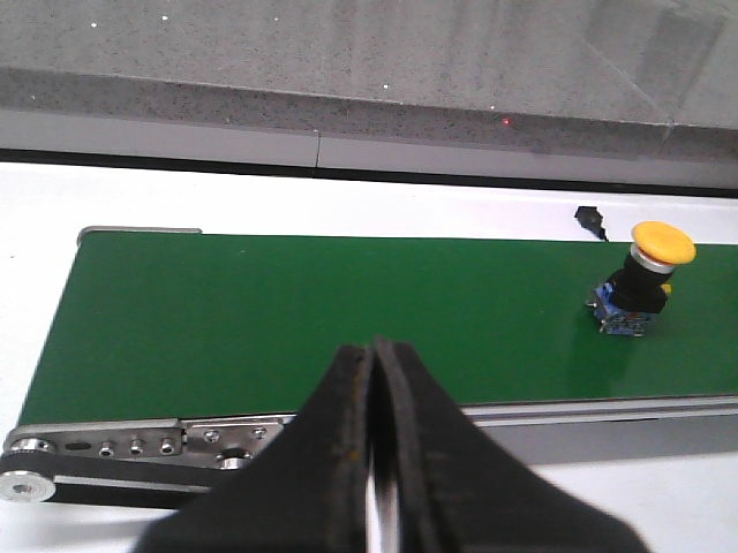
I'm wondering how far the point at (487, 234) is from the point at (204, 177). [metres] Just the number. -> 0.292
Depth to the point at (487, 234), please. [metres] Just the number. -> 0.575
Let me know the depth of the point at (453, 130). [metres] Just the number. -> 0.583
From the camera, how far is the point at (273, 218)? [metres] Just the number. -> 0.542
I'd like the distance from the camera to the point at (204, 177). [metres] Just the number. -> 0.574
